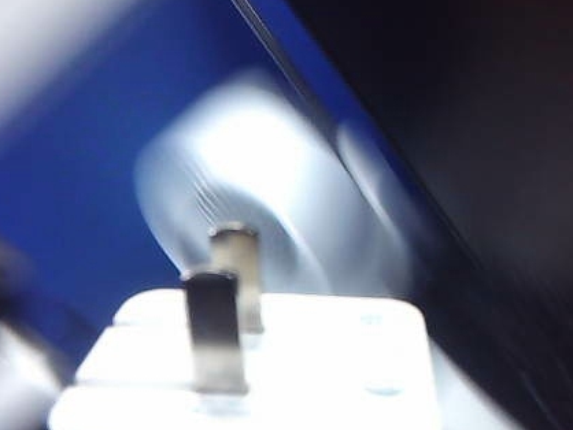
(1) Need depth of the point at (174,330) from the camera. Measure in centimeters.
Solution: 8.6 cm
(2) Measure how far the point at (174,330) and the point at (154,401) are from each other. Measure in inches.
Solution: 0.6 in
